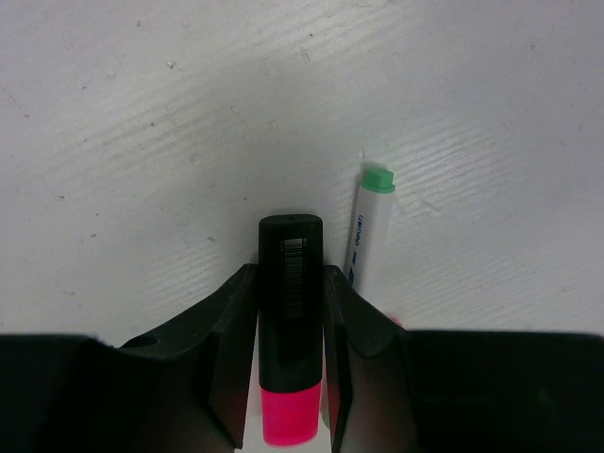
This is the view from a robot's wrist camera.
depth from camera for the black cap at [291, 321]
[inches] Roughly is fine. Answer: 6 inches
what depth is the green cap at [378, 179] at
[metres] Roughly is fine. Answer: 0.14 metres
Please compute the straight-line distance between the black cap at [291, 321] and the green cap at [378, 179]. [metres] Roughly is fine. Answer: 0.06 metres
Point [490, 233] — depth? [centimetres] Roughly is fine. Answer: 15 centimetres
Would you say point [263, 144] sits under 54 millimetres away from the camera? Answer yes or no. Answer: No
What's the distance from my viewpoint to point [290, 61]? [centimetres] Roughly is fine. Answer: 12 centimetres
